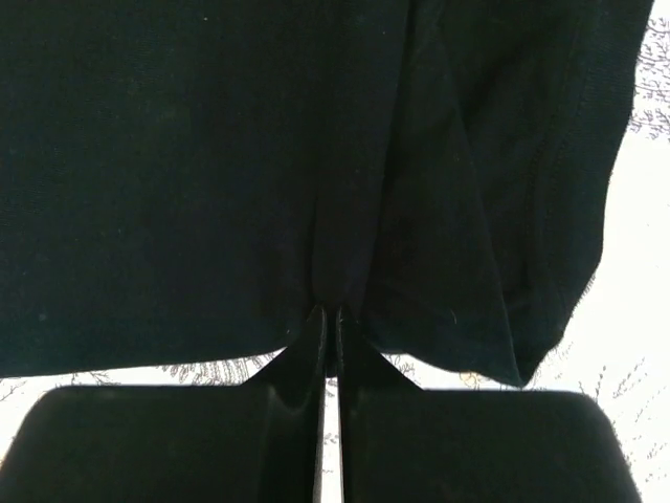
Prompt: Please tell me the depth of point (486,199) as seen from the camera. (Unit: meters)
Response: 0.140 meters

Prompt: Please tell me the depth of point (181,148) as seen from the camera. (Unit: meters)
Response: 0.129 meters

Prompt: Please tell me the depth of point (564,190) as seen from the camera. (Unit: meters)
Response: 0.140 meters

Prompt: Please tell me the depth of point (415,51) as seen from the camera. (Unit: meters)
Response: 0.123 meters

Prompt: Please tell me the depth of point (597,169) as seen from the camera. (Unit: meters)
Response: 0.139 meters

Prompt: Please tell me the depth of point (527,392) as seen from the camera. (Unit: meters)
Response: 0.034 meters

